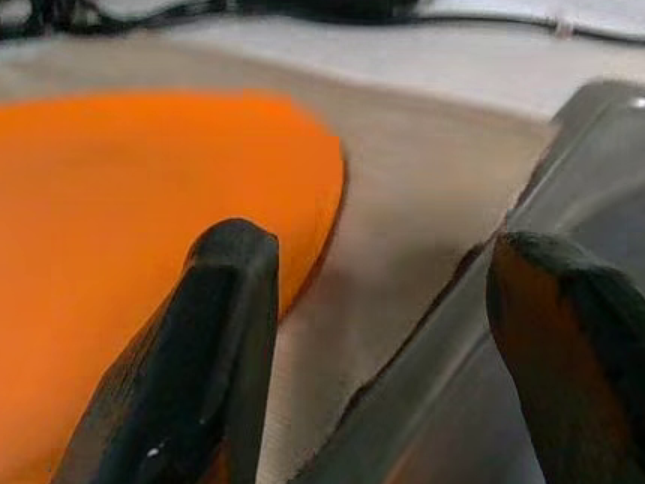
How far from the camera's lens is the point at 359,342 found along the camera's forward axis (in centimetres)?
17.9

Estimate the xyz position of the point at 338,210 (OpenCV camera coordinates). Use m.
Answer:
(0.006, -0.013, 0.228)

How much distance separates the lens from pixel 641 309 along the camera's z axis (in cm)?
6.9

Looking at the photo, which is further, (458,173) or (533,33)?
(533,33)

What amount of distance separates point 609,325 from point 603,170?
0.675 ft

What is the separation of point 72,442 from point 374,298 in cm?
13.5

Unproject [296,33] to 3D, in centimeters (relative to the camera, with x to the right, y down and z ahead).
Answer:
(-1.8, -14.3, 39.6)

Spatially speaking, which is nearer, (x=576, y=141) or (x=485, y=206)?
(x=485, y=206)

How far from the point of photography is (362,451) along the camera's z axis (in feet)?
0.52

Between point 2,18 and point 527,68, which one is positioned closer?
point 527,68

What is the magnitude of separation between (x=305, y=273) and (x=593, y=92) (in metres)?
0.19

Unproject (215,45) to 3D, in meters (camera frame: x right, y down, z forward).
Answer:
(-0.072, -0.133, 0.393)

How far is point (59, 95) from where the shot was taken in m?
0.34

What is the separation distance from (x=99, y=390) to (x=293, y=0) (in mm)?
397

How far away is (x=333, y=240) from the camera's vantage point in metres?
0.21

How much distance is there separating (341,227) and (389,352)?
0.06 meters

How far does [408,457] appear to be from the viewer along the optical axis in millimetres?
161

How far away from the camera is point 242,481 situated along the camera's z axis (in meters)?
0.07

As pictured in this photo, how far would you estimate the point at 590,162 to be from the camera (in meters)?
0.25

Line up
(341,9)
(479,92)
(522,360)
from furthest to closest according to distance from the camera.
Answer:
(341,9) > (479,92) > (522,360)

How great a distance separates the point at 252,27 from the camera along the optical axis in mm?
412

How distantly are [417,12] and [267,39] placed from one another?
0.342 feet

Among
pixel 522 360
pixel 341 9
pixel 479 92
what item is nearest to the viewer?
pixel 522 360
